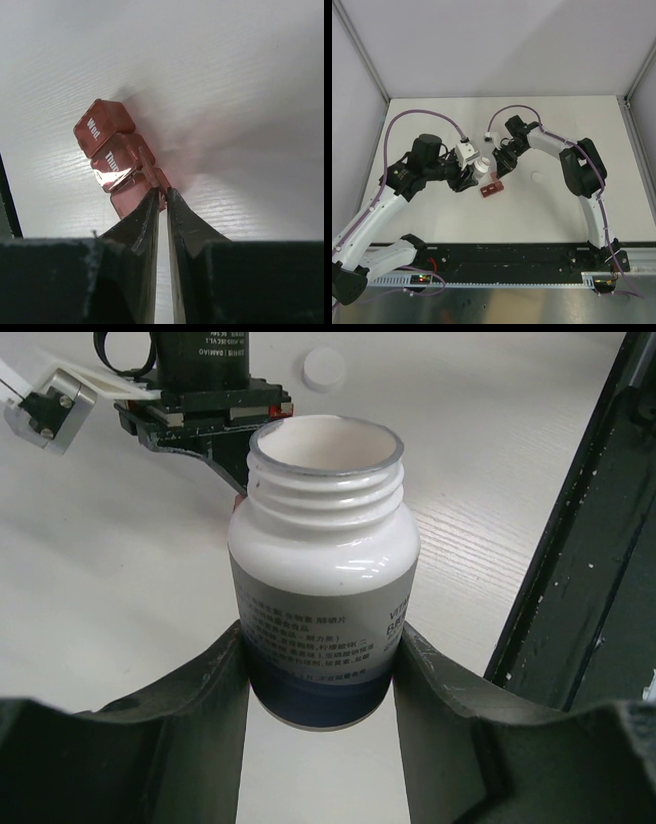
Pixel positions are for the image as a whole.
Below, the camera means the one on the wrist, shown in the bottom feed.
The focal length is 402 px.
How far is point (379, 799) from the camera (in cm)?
34.7
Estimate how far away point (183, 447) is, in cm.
24.7
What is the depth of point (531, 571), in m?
0.373
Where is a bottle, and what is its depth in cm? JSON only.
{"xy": [323, 558], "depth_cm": 9.0}
